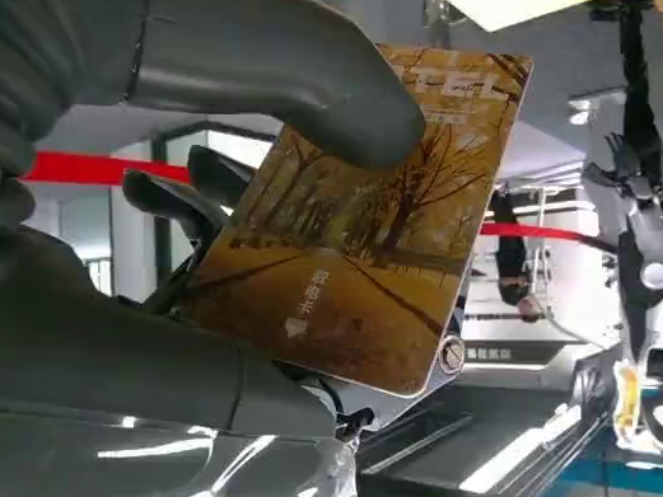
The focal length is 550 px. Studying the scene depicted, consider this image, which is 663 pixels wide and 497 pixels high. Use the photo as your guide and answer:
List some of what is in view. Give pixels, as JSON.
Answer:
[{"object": "card", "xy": [364, 219]}]

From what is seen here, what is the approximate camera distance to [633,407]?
6.138ft

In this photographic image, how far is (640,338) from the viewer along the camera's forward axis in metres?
1.668

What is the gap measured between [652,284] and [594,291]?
5771 millimetres

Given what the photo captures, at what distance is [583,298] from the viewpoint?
6.912 metres

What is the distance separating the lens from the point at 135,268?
3999 mm

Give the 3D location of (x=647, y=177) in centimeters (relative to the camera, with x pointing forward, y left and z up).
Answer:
(178.2, -110.4, 24.9)

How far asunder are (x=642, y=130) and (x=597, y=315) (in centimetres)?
568.7

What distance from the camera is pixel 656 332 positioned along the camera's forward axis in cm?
160.2

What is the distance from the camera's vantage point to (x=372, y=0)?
143.0cm

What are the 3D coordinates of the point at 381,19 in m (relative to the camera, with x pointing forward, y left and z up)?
(1.406, -0.130, 0.595)

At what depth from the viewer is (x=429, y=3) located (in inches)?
77.48

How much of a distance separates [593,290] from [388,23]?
6.425 m

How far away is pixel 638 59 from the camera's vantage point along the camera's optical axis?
1.888 metres
